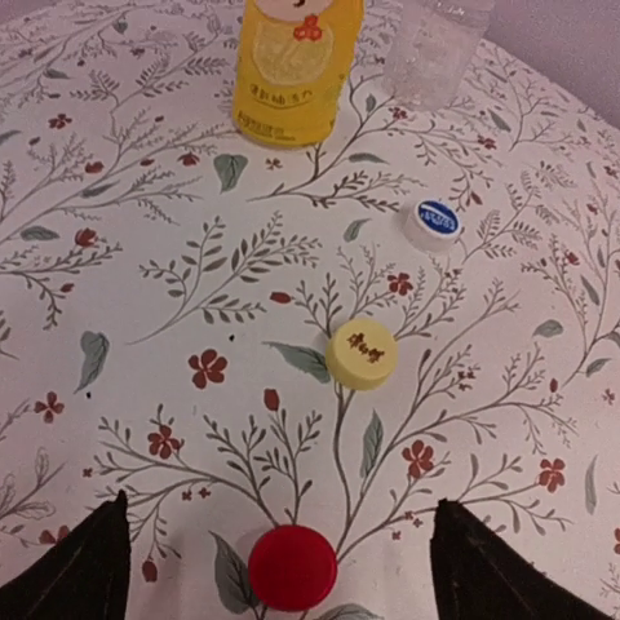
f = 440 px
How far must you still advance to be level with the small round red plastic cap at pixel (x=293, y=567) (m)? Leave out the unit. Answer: 0.021
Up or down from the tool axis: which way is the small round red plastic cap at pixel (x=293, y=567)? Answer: down
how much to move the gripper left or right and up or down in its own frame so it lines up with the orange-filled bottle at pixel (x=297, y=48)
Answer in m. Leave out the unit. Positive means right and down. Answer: [0.008, -0.119]
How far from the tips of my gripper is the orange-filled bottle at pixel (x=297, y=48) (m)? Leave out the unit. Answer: 0.211
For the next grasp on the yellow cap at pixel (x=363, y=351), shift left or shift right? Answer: right
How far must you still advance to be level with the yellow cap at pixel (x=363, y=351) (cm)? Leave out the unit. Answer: 9.3
